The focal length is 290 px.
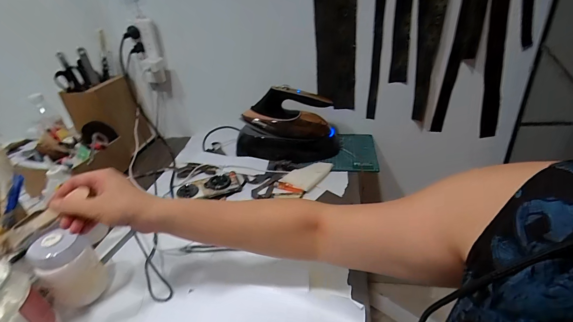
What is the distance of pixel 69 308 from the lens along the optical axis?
0.485 m

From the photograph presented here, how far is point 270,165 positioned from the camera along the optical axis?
32.07 inches

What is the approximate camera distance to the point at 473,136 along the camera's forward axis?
3.026 ft

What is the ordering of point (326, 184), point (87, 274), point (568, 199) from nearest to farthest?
point (568, 199) < point (87, 274) < point (326, 184)

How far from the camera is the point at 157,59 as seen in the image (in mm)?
875

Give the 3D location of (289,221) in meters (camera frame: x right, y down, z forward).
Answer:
(0.005, 0.081, 0.393)

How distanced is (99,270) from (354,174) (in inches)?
23.56

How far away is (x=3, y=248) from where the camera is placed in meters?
0.342

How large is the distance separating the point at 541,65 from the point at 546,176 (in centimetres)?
79.6

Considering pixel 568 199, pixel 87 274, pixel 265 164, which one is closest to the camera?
pixel 568 199

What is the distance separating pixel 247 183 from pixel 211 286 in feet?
1.002

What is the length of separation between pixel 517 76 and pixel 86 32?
4.422ft

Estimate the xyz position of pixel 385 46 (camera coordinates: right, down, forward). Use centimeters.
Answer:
(29.0, -33.5, 85.7)

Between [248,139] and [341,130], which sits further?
[341,130]

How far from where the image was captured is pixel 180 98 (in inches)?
39.46

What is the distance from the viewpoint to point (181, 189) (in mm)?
729

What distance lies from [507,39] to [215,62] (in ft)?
2.887

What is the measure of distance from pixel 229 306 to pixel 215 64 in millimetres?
836

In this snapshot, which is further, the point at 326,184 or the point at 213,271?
the point at 326,184

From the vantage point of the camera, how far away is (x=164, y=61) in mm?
902

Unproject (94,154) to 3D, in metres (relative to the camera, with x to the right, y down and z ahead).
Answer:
(-0.505, -0.018, 0.770)

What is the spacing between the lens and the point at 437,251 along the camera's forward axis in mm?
260

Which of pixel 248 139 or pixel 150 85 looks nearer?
pixel 248 139
